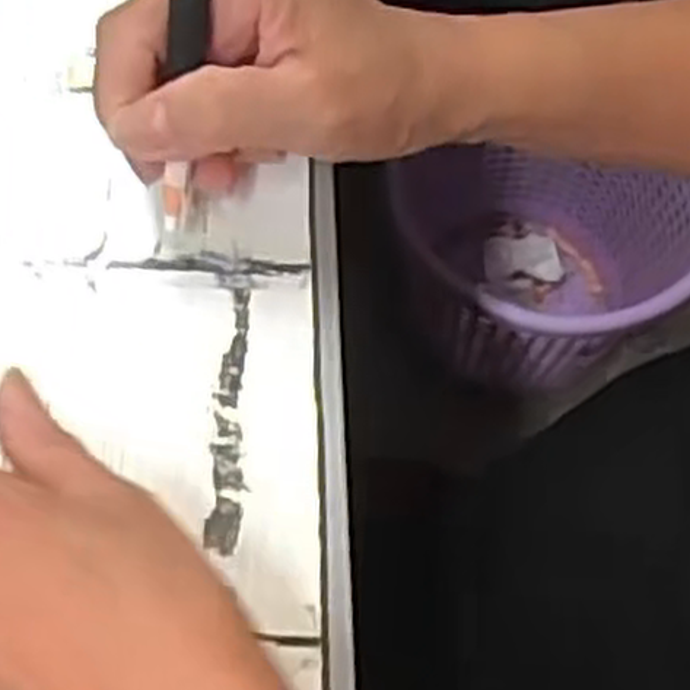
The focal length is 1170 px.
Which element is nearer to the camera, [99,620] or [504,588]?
[99,620]

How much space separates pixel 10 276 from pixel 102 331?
36mm

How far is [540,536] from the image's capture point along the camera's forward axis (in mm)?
521

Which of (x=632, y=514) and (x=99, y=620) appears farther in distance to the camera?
(x=632, y=514)

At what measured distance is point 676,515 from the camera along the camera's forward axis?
504 mm

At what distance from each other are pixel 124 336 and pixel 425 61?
0.407 feet

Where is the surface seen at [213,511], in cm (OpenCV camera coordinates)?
(-3.8, 4.8, 34.1)

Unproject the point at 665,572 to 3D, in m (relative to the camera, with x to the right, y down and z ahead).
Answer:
(0.134, 0.095, 0.505)

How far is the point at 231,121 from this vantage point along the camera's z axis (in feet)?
1.039

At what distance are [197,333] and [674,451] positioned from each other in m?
0.240

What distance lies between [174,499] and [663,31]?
0.220 meters

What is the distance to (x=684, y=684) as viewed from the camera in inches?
19.64

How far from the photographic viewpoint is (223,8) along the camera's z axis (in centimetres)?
32.4

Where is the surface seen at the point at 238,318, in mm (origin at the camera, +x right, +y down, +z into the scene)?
(-33, -8, 364)

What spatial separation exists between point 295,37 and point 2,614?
17.2cm

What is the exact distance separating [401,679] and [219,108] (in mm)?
307

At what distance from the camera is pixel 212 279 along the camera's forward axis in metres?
0.369

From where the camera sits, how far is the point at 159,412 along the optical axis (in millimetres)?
351

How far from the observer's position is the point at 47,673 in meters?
0.276

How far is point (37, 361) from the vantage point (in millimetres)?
353
